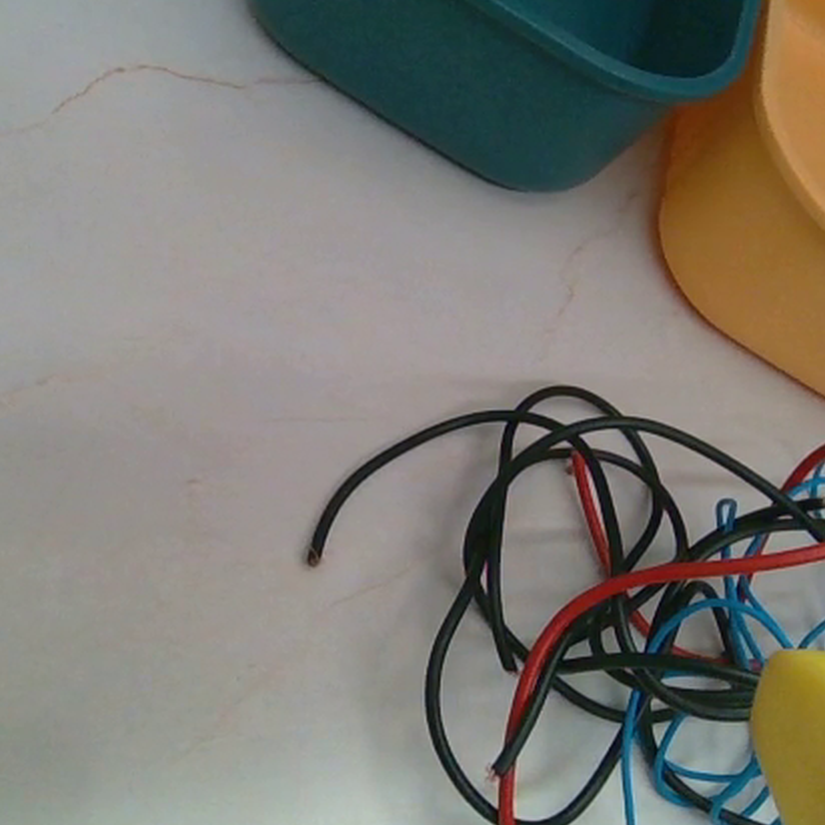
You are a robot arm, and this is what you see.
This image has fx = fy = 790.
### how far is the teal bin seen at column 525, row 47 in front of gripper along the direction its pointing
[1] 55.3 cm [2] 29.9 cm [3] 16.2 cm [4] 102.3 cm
3

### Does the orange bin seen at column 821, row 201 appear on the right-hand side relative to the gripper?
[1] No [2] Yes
2

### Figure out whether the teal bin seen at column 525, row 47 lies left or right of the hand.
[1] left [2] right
2

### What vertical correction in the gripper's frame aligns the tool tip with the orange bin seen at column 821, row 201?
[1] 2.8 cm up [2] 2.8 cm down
1

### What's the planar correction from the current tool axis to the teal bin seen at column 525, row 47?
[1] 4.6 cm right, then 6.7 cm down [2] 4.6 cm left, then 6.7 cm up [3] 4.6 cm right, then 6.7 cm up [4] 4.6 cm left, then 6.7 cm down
3

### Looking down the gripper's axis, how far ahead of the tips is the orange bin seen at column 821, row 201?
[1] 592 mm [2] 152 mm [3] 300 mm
2

